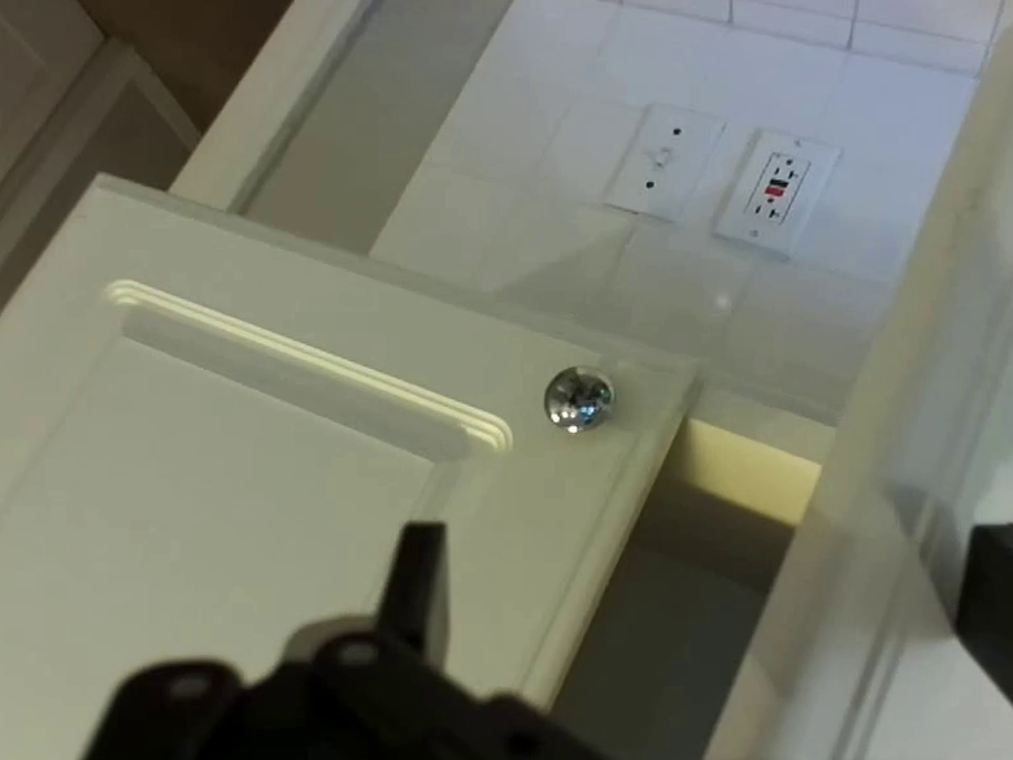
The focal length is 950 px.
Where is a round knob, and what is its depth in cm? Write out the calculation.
Position in the image: (578, 390)
Edge pixels: (546, 409), (612, 386)
Size in the image = √((612 − 546)² + (409 − 386)²) = 70 px
Physical size ≈ 3.0 cm
Depth = focal length × physical size / size in the image = 950 × 3.0 / 70 = 40.7 cm
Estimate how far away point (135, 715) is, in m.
0.102
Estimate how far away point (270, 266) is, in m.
0.486
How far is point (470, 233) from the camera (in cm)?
87.5
